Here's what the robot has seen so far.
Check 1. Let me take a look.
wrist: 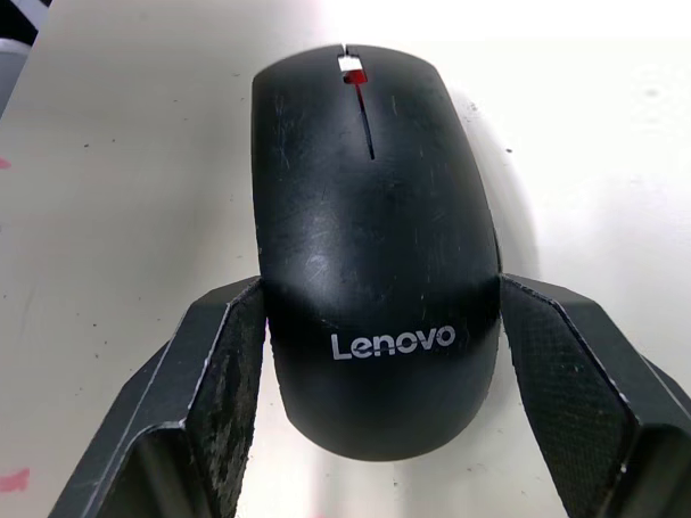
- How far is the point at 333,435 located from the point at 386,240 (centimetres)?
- 4.2 centimetres
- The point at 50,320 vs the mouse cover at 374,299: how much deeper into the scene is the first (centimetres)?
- 3.8 centimetres
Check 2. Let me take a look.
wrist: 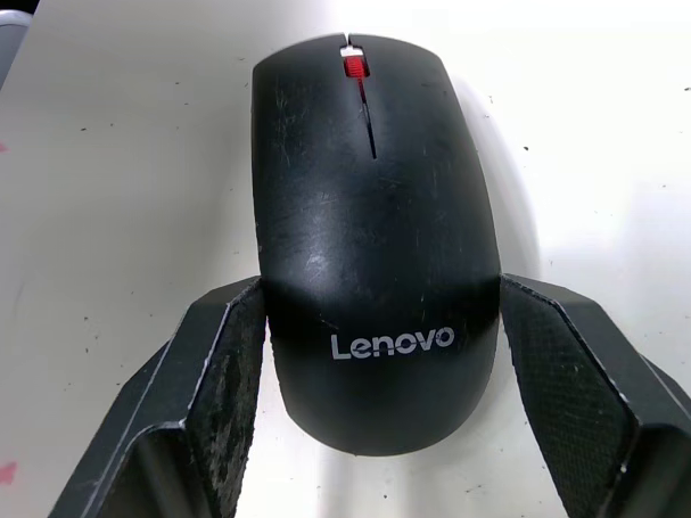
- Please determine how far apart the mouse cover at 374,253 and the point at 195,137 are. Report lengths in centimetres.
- 8.1 centimetres
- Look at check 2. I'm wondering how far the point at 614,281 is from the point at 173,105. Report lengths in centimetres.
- 14.3 centimetres
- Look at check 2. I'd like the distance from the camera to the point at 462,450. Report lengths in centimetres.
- 11.1 centimetres
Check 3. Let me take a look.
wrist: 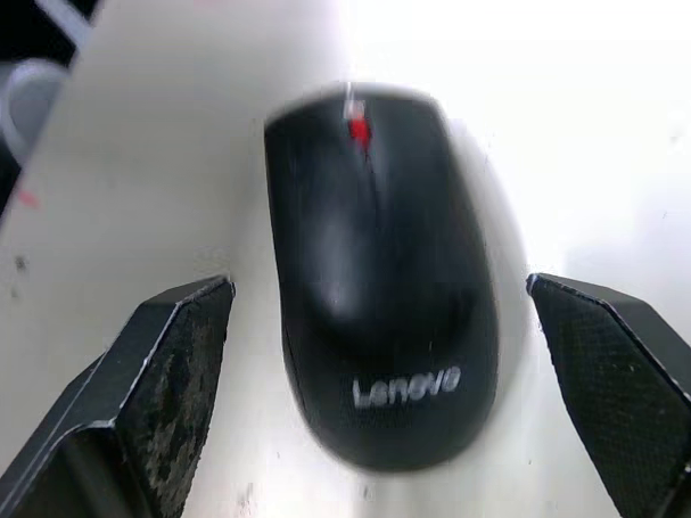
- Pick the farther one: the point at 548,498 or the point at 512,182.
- The point at 512,182
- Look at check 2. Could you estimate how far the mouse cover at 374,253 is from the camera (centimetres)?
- 8.9 centimetres
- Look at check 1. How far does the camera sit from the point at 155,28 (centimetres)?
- 16.2 centimetres
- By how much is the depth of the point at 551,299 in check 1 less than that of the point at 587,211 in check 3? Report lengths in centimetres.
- 6.8 centimetres
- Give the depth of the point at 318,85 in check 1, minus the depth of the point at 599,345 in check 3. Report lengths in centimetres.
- 3.6 centimetres
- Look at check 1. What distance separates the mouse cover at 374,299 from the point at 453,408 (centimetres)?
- 2.9 centimetres
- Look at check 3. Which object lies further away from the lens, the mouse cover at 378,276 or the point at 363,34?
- The point at 363,34
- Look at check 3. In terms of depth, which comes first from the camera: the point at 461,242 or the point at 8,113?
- The point at 461,242
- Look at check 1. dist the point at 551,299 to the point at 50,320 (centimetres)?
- 12.9 centimetres
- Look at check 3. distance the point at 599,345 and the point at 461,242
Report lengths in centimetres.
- 4.8 centimetres
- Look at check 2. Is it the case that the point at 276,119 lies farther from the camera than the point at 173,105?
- No
